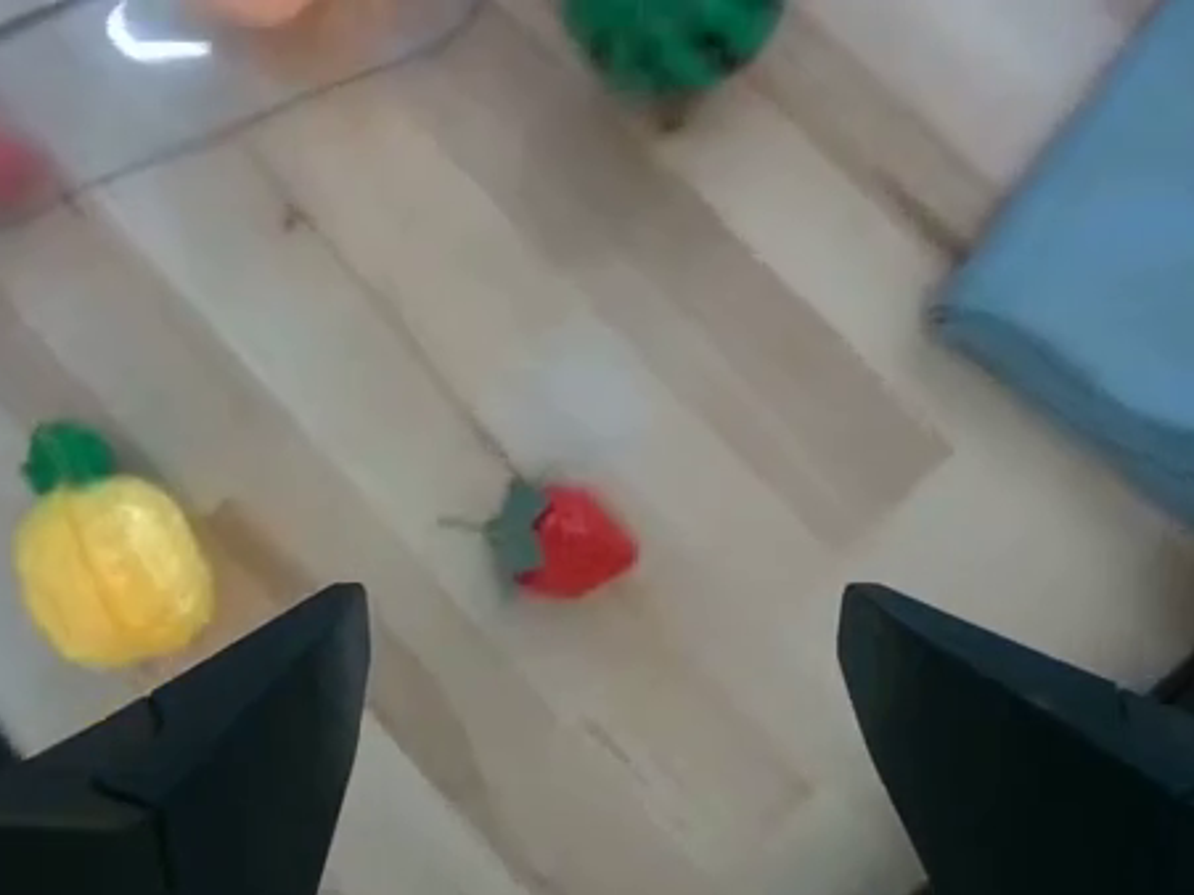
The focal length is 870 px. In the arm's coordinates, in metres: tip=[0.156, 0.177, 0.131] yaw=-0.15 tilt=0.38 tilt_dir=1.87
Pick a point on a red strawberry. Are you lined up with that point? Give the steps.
Red strawberry: at (565, 546)
Where the gripper would land: (669, 528)
Error right in the image ~ -0.026 m
Error up in the image ~ -0.003 m
Image right, in the arm's axes = (cos(yaw), sin(yaw)) = (cos(-0.15), sin(-0.15)) = (0.989, -0.149)
Image up, in the arm's axes = (-sin(yaw), cos(yaw)) = (0.149, 0.989)
Move = error right * image right + error up * image up = -0.026 * (0.989, -0.149) + (-0.003) * (0.149, 0.989) = (-0.026, 0.001) m
New position = tip + move = (0.156, 0.177) + (-0.026, 0.001) = (0.130, 0.178) m
Distance to move = sqrt((-0.026)**2 + 0.001**2) = 0.026 m
Lined up (within 0.02 m)? 0.026 >= 0.02, so no
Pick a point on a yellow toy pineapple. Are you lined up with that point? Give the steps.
Yellow toy pineapple: at (117, 583)
Where the gripper would land: (669, 528)
Error right in the image ~ -0.146 m
Error up in the image ~ -0.014 m
Image right, in the arm's axes = (cos(yaw), sin(yaw)) = (cos(-0.15), sin(-0.15)) = (0.989, -0.149)
Image up, in the arm's axes = (-sin(yaw), cos(yaw)) = (0.149, 0.989)
Move = error right * image right + error up * image up = -0.146 * (0.989, -0.149) + (-0.014) * (0.149, 0.989) = (-0.146, 0.008) m
New position = tip + move = (0.156, 0.177) + (-0.146, 0.008) = (0.010, 0.185) m
Distance to move = sqrt((-0.146)**2 + 0.008**2) = 0.146 m
Lined up (within 0.02 m)? 0.146 >= 0.02, so no
